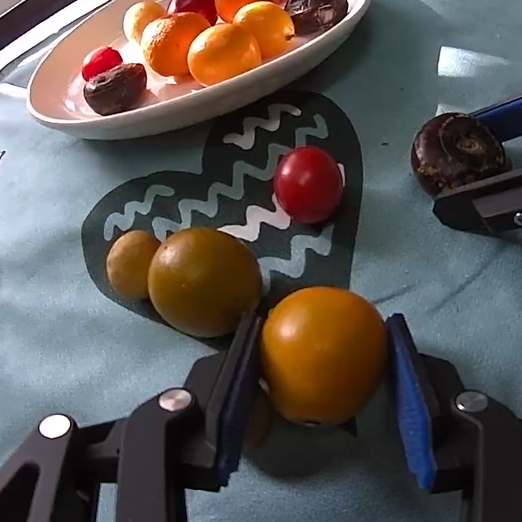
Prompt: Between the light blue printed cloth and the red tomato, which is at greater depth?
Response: the light blue printed cloth

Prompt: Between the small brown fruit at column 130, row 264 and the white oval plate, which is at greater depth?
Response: the white oval plate

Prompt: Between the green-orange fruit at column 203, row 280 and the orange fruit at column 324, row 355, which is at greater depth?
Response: the green-orange fruit

